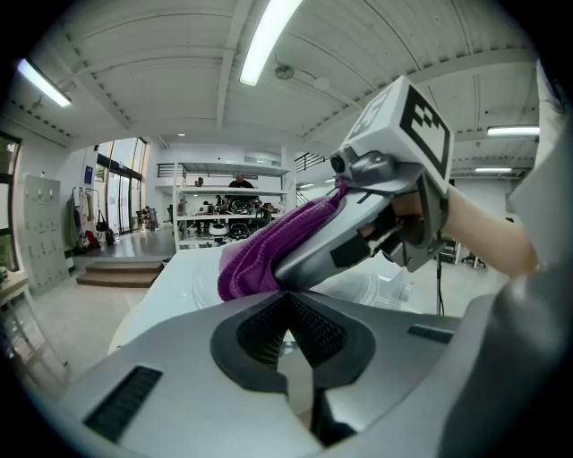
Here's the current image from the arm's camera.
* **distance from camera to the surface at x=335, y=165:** 0.14 m.
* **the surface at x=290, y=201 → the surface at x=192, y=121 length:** 2.54 m.
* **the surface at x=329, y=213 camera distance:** 0.12 m.
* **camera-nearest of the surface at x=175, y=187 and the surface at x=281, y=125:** The surface at x=175, y=187.
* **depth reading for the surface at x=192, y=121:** 1.87 m.
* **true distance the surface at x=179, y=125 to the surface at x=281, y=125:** 2.04 m.
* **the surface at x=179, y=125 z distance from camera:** 1.79 m.
